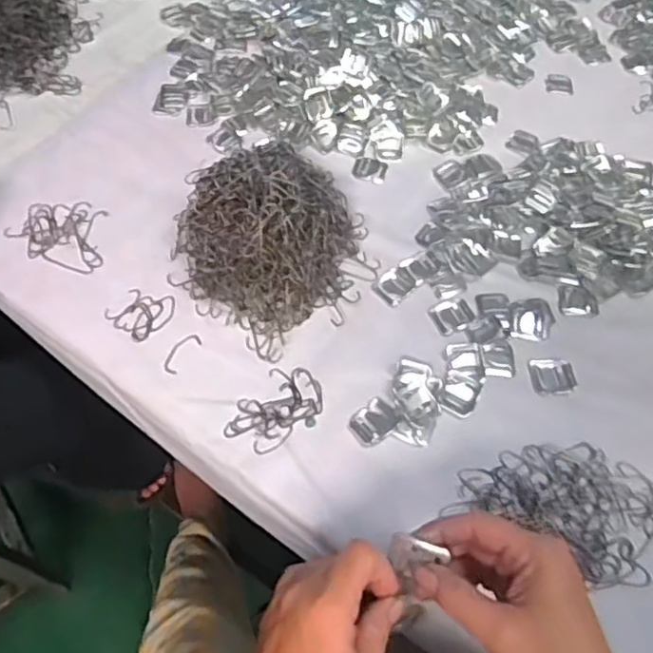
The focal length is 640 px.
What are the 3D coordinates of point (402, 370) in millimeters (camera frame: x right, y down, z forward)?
(63, 32, 551)

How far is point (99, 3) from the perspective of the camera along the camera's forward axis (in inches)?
30.67

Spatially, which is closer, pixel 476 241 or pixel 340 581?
pixel 340 581

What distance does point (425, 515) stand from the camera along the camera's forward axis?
50.4cm

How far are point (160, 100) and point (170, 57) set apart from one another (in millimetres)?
76

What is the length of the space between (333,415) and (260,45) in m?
0.46

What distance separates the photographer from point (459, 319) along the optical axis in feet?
1.91

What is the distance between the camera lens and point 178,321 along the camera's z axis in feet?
1.87

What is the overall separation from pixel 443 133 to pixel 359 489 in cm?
39.8

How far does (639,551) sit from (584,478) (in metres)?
0.06

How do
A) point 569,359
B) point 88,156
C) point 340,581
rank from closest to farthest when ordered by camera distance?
point 340,581 → point 569,359 → point 88,156

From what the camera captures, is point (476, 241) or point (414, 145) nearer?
point (476, 241)

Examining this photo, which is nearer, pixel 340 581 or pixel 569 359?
pixel 340 581

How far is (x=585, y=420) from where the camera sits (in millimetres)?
545

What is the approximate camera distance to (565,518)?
0.51m

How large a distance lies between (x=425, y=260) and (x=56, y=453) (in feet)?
2.11

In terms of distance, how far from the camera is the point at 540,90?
744 millimetres

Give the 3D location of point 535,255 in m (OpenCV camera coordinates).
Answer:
(0.200, -0.073, 0.616)

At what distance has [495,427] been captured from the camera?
53.7cm

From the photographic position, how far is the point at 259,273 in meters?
0.54

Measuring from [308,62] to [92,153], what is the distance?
0.855ft

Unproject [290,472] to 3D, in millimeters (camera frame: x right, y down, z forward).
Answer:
(-29, 108, 514)

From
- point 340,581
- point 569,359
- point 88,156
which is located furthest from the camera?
point 88,156
